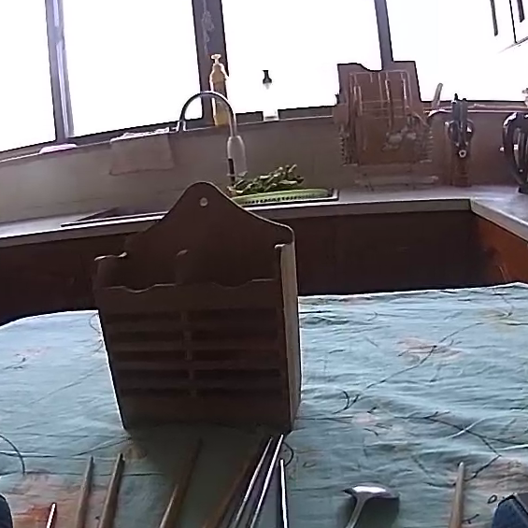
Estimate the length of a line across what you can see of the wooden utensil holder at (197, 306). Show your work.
Physical size ≈ 19.2 cm
Opposite edges: (189, 187), (202, 421)
Size in pixels = sqrt((202 - 189)^2 + (421 - 187)^2) = 234 px
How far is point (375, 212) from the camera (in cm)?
143.5
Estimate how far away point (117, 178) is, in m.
2.075
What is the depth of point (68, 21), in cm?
211.2
